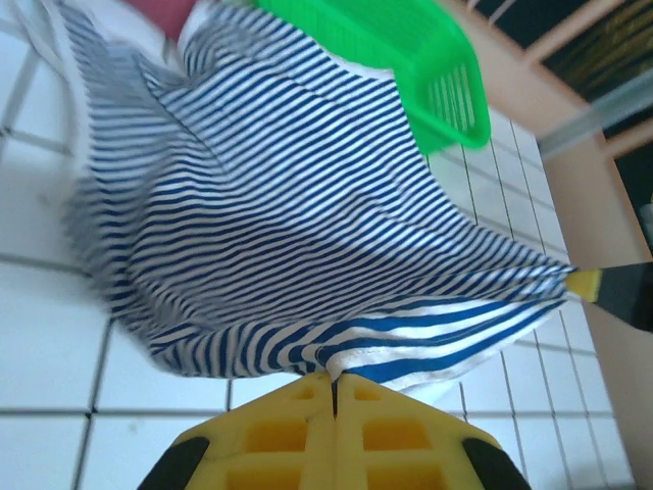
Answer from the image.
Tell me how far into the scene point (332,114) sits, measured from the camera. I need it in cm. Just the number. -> 39.8
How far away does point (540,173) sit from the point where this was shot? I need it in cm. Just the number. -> 87.4
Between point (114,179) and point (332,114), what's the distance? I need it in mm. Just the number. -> 207
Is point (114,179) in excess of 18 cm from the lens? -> Yes
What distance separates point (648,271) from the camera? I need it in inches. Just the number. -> 14.6
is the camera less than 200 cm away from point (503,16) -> Yes
